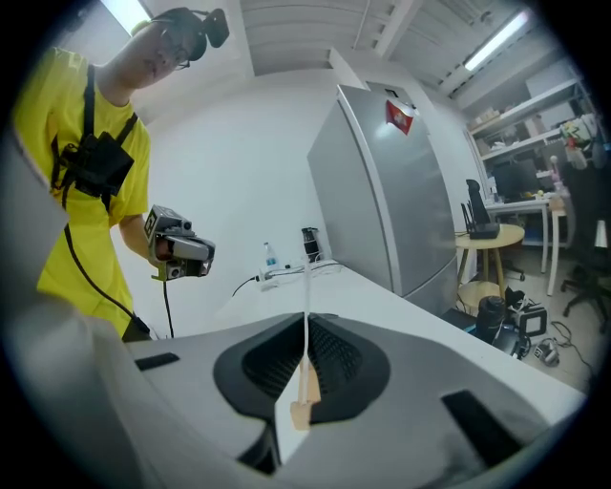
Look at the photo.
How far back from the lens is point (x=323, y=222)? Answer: In this image, the depth of point (x=323, y=222) is roughly 1.062 m.
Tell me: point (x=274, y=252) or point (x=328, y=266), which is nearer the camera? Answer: Weighing point (x=274, y=252) against point (x=328, y=266) for camera distance, the nearer is point (x=328, y=266).
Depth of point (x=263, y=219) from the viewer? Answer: The distance from the camera to point (x=263, y=219) is 1.018 m.
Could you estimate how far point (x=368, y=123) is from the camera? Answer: The z-distance from the camera to point (x=368, y=123) is 0.413 m.
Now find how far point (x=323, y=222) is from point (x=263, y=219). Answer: Measured point to point, point (x=263, y=219) and point (x=323, y=222) are 0.435 m apart.
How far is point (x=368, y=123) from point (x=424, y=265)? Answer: The straight-line distance between point (x=368, y=123) and point (x=424, y=265) is 0.574 m.
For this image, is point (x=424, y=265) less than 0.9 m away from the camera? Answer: Yes.
